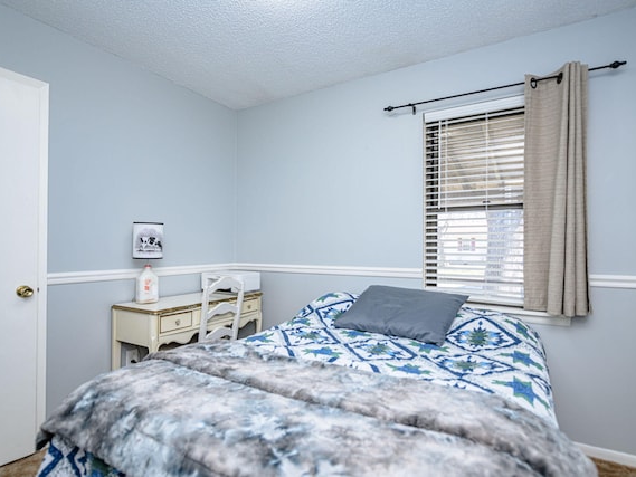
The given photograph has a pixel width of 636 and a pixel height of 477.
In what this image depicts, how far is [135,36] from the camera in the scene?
2330 millimetres

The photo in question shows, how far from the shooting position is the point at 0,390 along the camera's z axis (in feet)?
6.58

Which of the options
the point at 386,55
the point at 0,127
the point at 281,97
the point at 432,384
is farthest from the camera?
the point at 281,97

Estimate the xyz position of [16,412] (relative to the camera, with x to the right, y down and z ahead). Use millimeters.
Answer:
(-1737, 1003, 2067)

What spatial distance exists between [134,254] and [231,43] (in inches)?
63.7

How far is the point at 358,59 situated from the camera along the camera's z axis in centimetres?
266

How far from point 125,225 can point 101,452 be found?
1945mm

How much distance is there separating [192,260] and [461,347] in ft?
7.39

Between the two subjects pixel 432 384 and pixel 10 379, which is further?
pixel 10 379

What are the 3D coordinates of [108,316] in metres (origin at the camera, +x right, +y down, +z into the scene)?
(-1.46, 0.55, 2.52)

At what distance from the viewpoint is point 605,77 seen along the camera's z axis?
85.1 inches

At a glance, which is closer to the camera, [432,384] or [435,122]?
[432,384]

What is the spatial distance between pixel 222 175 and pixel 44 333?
1901 millimetres

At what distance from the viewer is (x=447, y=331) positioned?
1.99m

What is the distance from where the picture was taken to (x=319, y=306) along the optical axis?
8.35ft

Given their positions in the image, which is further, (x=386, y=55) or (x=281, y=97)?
(x=281, y=97)

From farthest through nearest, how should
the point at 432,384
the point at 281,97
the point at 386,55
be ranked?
the point at 281,97 → the point at 386,55 → the point at 432,384

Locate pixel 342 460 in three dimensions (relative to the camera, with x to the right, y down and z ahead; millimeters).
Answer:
(55, 500, 826)

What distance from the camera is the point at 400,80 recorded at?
2801 mm

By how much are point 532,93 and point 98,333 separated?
3.22m

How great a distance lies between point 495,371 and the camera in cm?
148

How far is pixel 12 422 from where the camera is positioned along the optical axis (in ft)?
6.74

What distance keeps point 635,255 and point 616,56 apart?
1.14 meters
